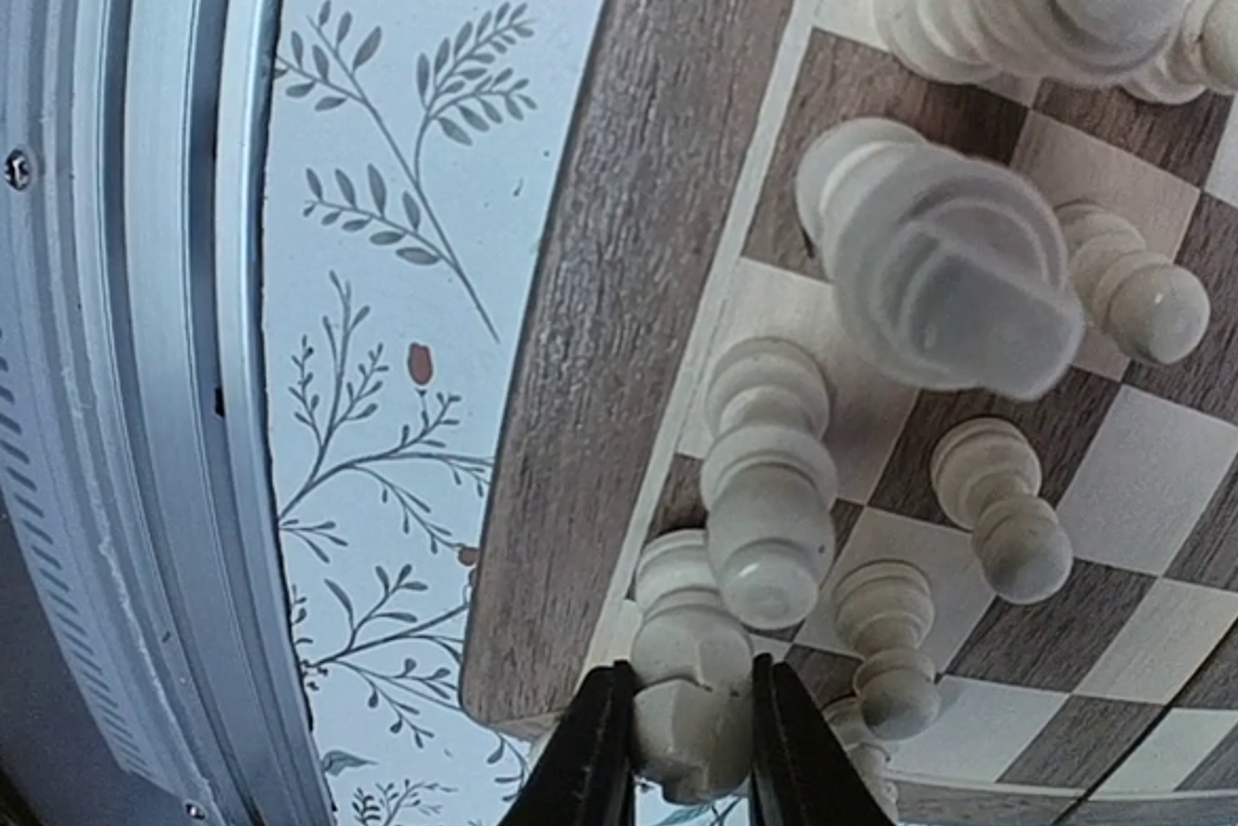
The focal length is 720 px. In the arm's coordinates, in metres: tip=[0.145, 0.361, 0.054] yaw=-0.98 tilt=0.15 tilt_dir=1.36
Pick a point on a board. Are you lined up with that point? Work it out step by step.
Board: pixel (1175, 689)
Where the gripper would land: (689, 693)
Gap right in the image: about 0.100 m
Gap up in the image: about -0.031 m
Image right, in the arm's axes = (cos(yaw), sin(yaw)) = (cos(-0.98), sin(-0.98)) = (0.557, -0.830)
Image up, in the arm's axes = (-sin(yaw), cos(yaw)) = (0.830, 0.557)
Move = gap right * image right + gap up * image up = 0.100 * (0.557, -0.830) + (-0.031) * (0.830, 0.557) = (0.030, -0.100) m
Target = tip + move = (0.145, 0.361) + (0.030, -0.100) = (0.175, 0.261) m
Distance to move = sqrt(0.030^2 + (-0.100)^2) = 0.104 m
Lined up (within 0.02 m)? 0.104 >= 0.02, so no
